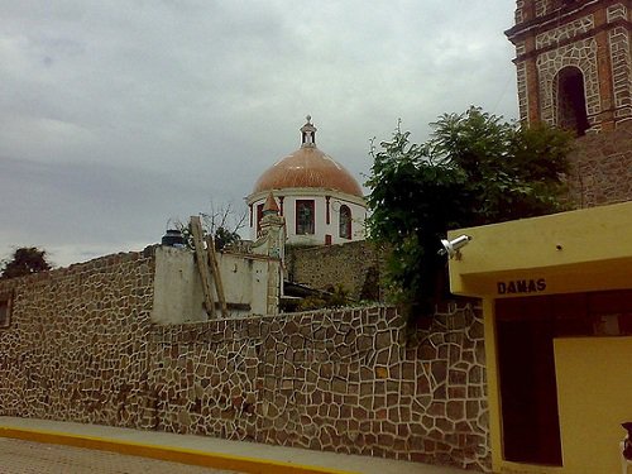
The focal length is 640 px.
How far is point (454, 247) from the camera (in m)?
7.438
